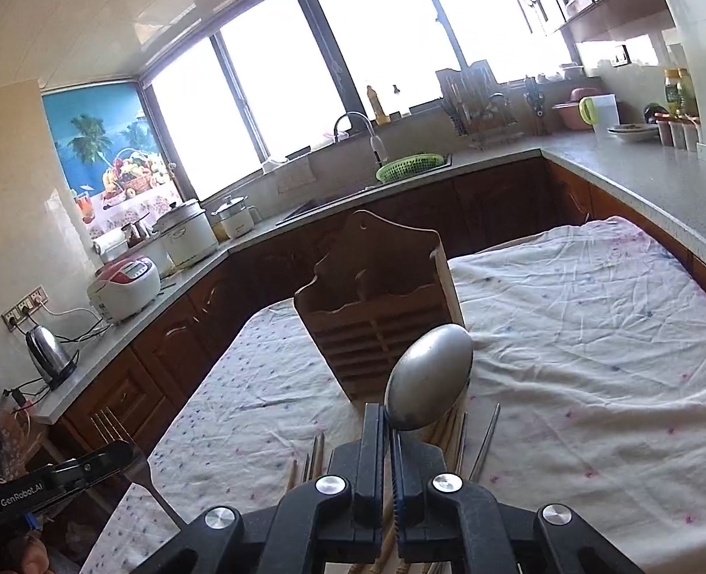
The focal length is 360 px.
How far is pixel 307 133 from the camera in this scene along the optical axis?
1924mm

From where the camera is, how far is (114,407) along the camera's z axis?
882 mm

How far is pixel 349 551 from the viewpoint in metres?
0.062

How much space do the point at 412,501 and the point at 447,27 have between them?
1.996 m

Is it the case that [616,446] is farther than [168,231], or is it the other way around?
[168,231]

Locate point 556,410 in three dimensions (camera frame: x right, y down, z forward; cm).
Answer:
(16.7, 10.0, 24.7)

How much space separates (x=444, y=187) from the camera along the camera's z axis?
1215 millimetres

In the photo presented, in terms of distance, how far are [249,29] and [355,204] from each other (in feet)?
4.740

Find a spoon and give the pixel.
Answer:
(430, 379)

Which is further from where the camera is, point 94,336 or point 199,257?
point 199,257

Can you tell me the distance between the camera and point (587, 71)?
127.6 centimetres

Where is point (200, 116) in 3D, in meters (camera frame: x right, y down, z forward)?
(-1.003, -1.129, 2.001)

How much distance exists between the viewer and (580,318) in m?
0.330

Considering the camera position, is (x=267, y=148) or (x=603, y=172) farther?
(x=267, y=148)

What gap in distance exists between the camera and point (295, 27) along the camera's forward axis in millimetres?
1627

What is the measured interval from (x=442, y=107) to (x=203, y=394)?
1558mm

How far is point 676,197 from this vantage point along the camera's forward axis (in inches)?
14.54

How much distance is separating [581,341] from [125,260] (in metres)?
1.477
